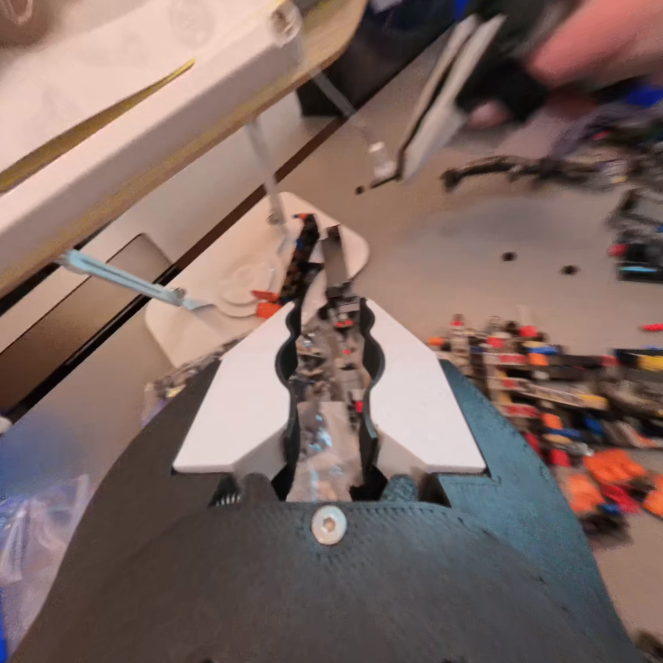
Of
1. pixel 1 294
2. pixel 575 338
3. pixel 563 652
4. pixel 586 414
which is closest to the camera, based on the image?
pixel 563 652

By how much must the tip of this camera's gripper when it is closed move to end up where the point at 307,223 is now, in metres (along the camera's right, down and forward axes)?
(-0.024, -0.093, 0.127)

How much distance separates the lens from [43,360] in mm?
331

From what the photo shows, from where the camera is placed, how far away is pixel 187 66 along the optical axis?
0.13m

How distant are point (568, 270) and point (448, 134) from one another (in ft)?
0.48

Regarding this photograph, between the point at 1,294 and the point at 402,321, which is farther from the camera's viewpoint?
the point at 402,321

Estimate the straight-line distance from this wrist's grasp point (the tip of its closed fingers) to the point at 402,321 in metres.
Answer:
0.11

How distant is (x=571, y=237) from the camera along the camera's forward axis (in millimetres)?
240

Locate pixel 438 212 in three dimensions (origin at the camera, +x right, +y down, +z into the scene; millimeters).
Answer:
(108, -121, 282)

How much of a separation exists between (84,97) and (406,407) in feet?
0.57

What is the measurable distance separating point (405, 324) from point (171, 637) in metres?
0.23

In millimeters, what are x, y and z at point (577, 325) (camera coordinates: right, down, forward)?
(188, -4, 212)

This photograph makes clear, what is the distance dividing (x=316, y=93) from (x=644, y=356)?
433mm

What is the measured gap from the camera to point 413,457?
64 millimetres

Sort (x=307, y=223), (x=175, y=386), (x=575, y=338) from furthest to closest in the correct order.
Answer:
(x=307, y=223)
(x=175, y=386)
(x=575, y=338)

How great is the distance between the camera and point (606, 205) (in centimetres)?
24.4

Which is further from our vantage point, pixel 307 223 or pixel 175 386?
pixel 307 223

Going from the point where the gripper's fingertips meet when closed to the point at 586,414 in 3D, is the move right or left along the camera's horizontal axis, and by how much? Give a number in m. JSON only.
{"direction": "right", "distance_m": 0.160}

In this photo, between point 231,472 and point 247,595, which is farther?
point 231,472

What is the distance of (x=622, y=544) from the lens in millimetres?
162

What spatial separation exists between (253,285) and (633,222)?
0.34 metres

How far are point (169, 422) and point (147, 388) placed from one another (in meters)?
0.25

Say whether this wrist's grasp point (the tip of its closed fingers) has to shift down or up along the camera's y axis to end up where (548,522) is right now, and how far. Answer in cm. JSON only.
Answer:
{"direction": "down", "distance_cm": 5.2}

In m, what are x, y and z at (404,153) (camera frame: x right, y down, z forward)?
(0.060, -0.146, 0.228)

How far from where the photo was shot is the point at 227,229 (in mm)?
347

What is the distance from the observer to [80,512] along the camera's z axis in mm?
227

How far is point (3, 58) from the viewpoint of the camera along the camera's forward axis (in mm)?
106
